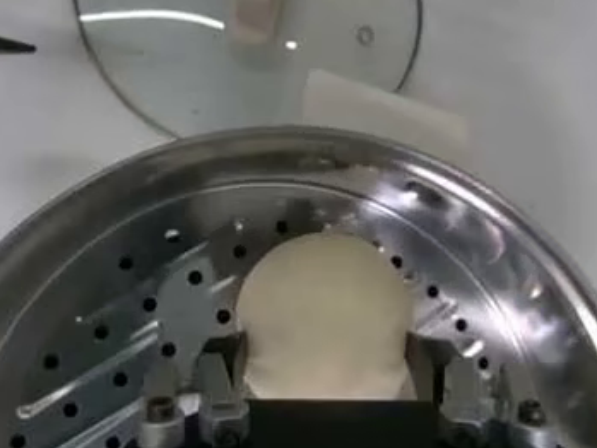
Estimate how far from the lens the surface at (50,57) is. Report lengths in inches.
16.3 inches
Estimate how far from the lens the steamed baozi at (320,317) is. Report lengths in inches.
8.9 inches
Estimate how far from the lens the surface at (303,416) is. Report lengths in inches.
6.2 inches
